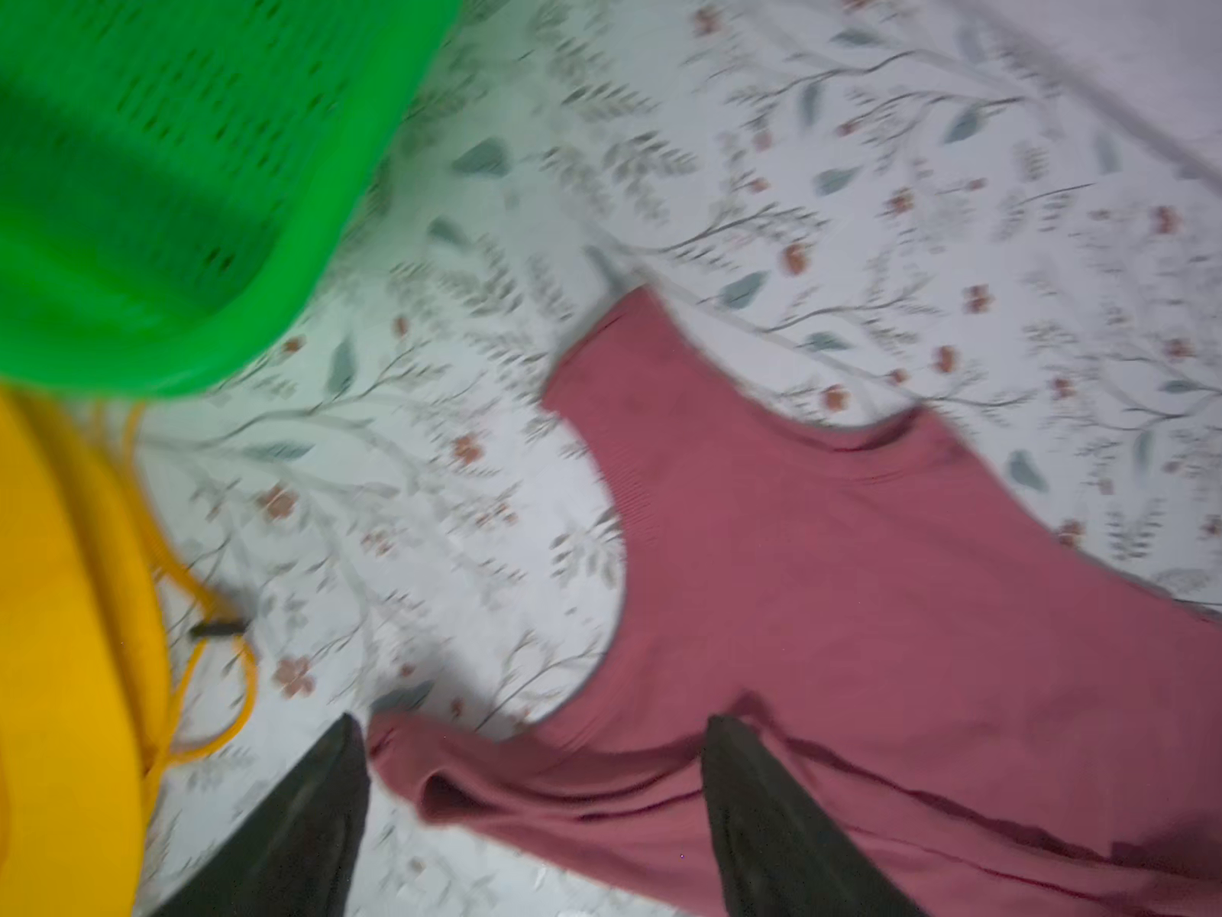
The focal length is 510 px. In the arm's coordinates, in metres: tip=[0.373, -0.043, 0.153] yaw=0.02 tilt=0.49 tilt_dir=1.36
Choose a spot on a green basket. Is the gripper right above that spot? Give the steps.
Green basket: pixel (114, 163)
Going straight down, the gripper lands at: (498, 571)
Offset right in the picture ≈ -0.165 m
Offset up in the picture ≈ 0.170 m
Picture right, in the arm's axes = (cos(yaw), sin(yaw)) = (cos(0.02), sin(0.02)) = (1.000, 0.020)
Picture up, in the arm's axes = (-sin(yaw), cos(yaw)) = (-0.020, 1.000)
Move = offset right * picture right + offset up * picture up = -0.165 * (1.000, 0.020) + 0.170 * (-0.020, 1.000) = (-0.168, 0.167) m
Target = tip + move = (0.373, -0.043) + (-0.168, 0.167) = (0.205, 0.124) m
Length of the move = sqrt((-0.168)^2 + 0.167^2) = 0.237 m
Lined up (within 0.02 m)? 0.237 >= 0.02, so no
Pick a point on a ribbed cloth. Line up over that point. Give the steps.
Ribbed cloth: pixel (1020, 720)
Going straight down, the gripper lands at: (498, 571)
Offset right in the picture ≈ 0.303 m
Offset up in the picture ≈ -0.090 m
Picture right, in the arm's axes = (cos(yaw), sin(yaw)) = (cos(0.02), sin(0.02)) = (1.000, 0.020)
Picture up, in the arm's axes = (-sin(yaw), cos(yaw)) = (-0.020, 1.000)
Move = offset right * picture right + offset up * picture up = 0.303 * (1.000, 0.020) + (-0.090) * (-0.020, 1.000) = (0.305, -0.084) m
Target = tip + move = (0.373, -0.043) + (0.305, -0.084) = (0.678, -0.127) m
Length of the move = sqrt(0.305^2 + (-0.084)^2) = 0.316 m
Already lined up (within 0.02 m)? 0.316 >= 0.02, so no
